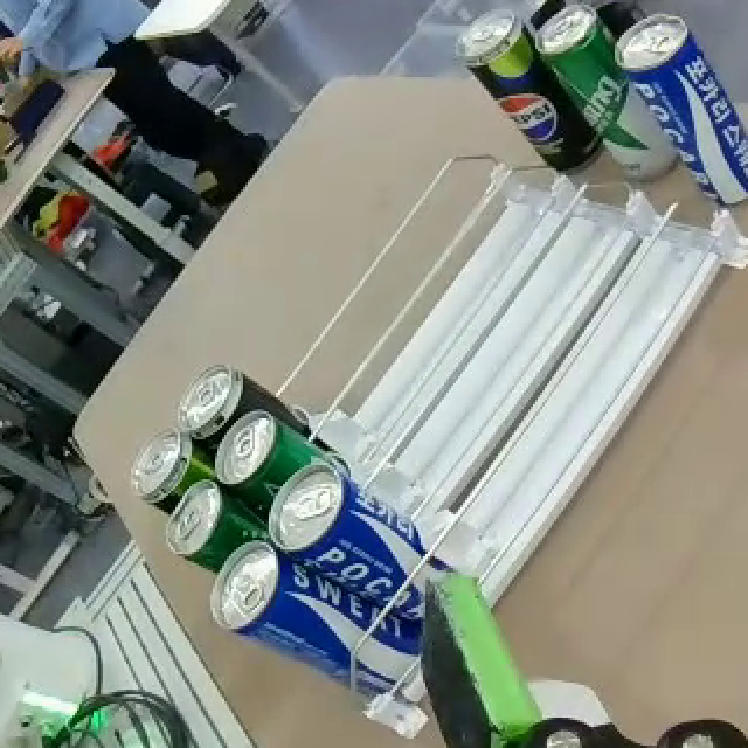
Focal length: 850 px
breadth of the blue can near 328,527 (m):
0.048
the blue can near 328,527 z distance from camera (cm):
43.1
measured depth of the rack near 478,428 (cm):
57.4
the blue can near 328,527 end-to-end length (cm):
8.5
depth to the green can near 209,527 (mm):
508
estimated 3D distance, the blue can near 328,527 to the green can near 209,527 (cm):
10.2
